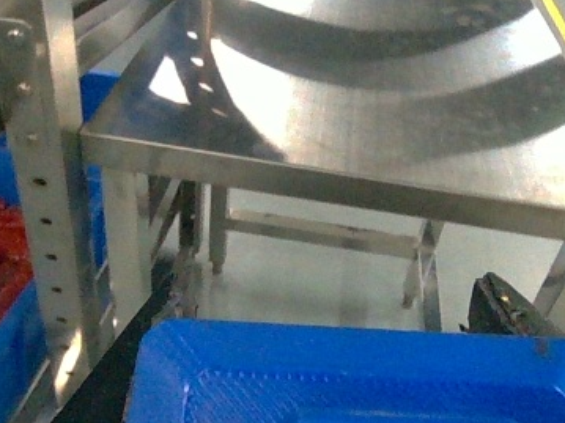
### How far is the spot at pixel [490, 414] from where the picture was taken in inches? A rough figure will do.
3 inches

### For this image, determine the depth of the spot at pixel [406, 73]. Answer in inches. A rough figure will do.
31 inches

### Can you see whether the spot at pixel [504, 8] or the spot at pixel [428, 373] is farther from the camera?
the spot at pixel [504, 8]

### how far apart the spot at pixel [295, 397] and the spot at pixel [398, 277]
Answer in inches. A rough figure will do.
63 inches

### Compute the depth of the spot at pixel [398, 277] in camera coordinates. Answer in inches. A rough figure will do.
64 inches

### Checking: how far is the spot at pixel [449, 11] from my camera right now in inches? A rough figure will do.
38 inches

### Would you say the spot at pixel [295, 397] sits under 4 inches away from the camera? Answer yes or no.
yes

